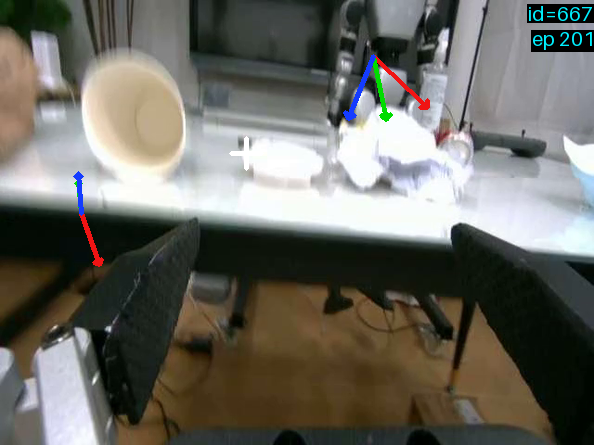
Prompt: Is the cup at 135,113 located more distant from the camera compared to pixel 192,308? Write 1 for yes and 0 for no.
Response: 0

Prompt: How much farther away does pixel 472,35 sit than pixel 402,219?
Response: It's 194.4 centimeters farther away.

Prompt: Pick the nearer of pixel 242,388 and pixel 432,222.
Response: Pixel 432,222 is nearer the lens.

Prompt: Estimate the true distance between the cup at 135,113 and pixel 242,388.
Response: Around 105.4 centimeters.

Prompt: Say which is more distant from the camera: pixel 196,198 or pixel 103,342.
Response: Pixel 196,198 is the more distant one.

